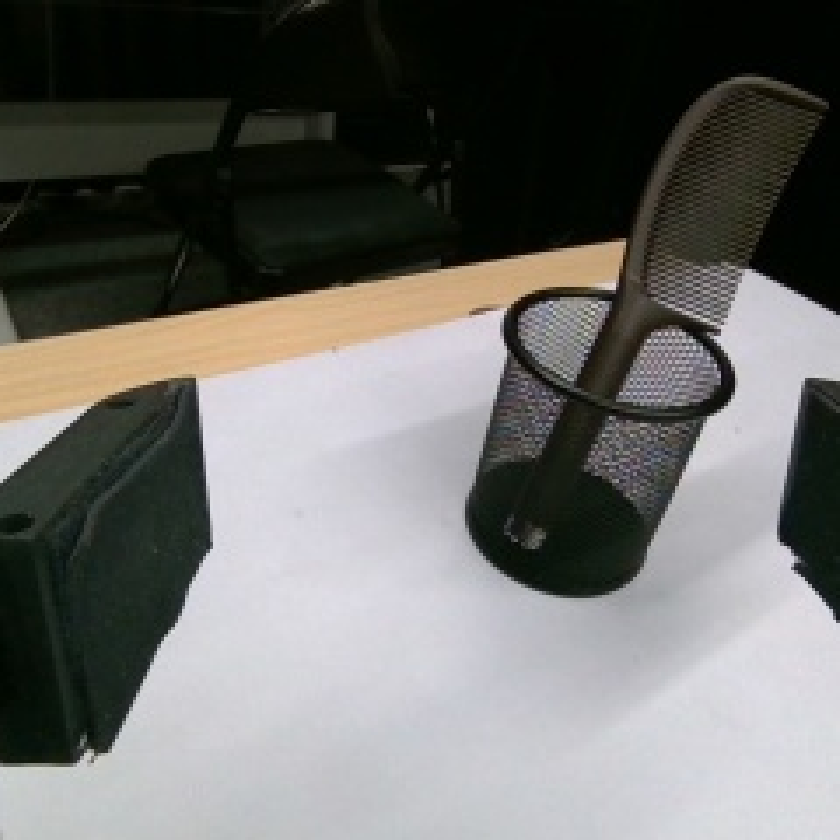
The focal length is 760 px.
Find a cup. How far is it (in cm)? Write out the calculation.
Pixel: (600, 446)
Opposite edges: (494, 413), (679, 478)
Apparent size = sqrt((679 - 494)**2 + (478 - 413)**2) = 196 px
True size ~ 7.5 cm
Distance from the camera = focal length * true size / apparent size = 760 * 7.5 / 196 = 29.1 cm
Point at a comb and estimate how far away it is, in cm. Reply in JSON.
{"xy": [715, 190], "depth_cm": 31.4}
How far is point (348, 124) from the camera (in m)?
2.00
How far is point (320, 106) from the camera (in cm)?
101.5
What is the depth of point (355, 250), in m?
1.11
